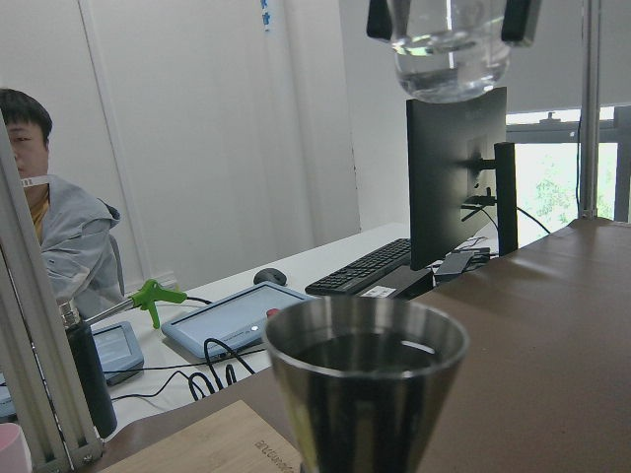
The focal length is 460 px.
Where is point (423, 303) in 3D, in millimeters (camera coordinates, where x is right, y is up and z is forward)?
(188, -112, 802)

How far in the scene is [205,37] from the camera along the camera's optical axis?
2.450 metres

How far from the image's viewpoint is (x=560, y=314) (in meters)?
0.702

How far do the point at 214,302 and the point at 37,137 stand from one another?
58.5 cm

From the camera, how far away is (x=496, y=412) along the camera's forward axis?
512mm

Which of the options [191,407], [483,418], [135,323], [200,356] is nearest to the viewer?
[483,418]

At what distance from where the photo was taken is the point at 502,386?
555 millimetres

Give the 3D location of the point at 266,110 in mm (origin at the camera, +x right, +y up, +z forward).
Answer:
(-282, 733, 2617)

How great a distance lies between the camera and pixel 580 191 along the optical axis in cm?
110.9

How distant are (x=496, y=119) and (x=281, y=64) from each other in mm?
1545

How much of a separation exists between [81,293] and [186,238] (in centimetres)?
145.5

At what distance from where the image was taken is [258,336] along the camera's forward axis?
0.916 metres

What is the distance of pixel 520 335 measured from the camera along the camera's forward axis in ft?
2.165

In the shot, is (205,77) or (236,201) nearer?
(205,77)

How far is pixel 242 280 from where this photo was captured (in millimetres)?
1310

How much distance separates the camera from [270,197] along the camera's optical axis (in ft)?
9.263

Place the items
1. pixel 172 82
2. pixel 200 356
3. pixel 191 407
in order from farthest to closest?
pixel 172 82 → pixel 200 356 → pixel 191 407

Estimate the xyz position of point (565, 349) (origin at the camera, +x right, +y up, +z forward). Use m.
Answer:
(0.334, -0.148, 0.613)

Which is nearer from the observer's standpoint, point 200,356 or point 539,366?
point 539,366

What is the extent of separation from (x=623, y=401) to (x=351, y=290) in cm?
64.6

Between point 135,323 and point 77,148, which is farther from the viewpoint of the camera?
point 77,148

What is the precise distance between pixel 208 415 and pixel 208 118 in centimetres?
220.7

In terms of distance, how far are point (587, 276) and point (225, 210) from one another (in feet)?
6.970
